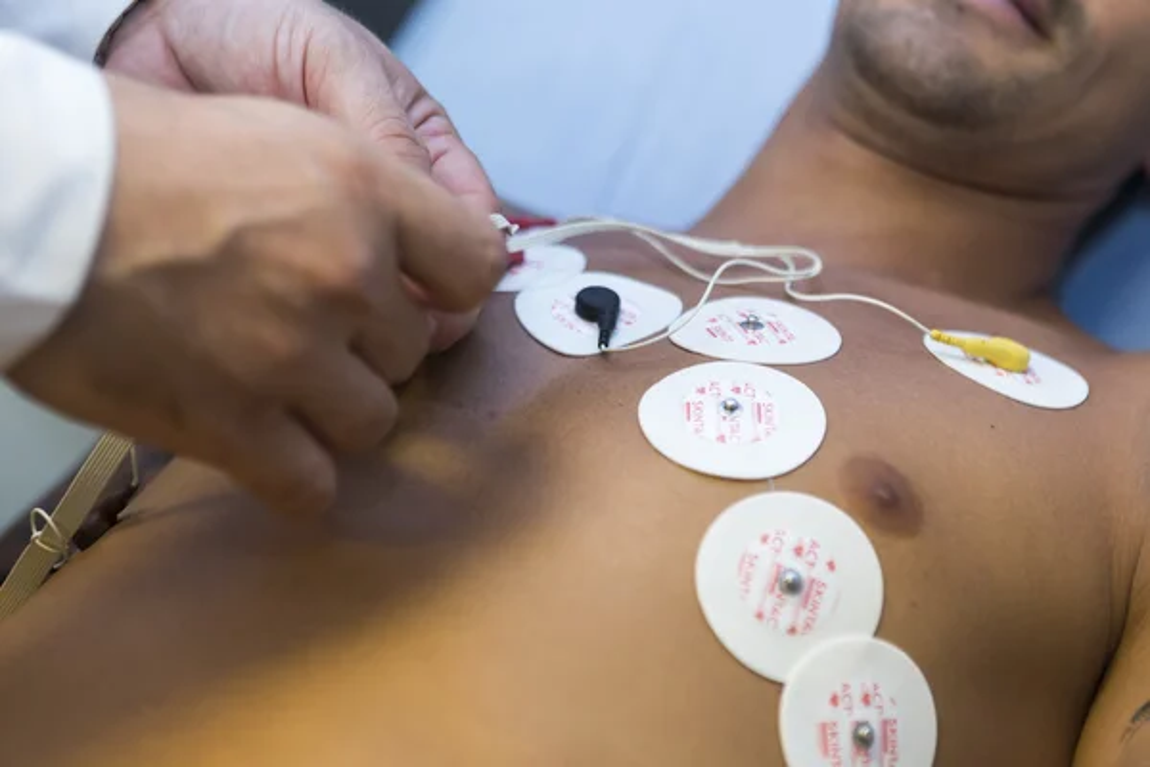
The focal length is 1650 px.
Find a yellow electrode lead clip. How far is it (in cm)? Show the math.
Position in the image: (989, 349)
Endpoints: (930, 334), (1028, 361)
Size in pixels = sqrt((1028 - 930)^2 + (361 - 334)^2) = 102 px
Real size ≈ 3.2 cm
Depth = focal length * real size / size in pixels = 1650 * 3.2 / 102 = 51.8 cm
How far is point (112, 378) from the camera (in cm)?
36.2
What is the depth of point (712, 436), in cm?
47.2
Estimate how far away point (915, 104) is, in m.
0.601
